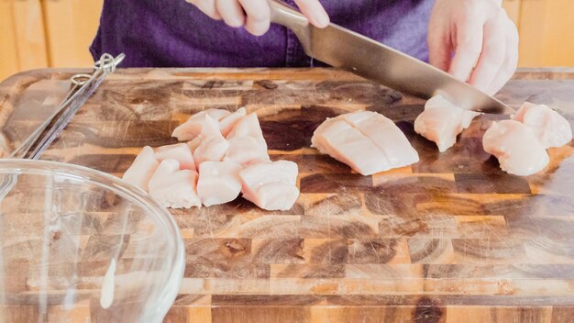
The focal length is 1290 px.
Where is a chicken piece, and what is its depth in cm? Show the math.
Pixel: (349, 147)
Endpoints: (316, 128), (388, 169)
Span in pixels = sqrt((388 - 316)**2 + (169 - 128)**2) = 83 px
True span ~ 7.0 cm
Distance = focal length * true span / span in pixels = 1290 * 7.0 / 83 = 108.8 cm
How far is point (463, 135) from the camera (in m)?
1.14
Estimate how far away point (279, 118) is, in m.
1.16
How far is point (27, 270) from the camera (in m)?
0.91
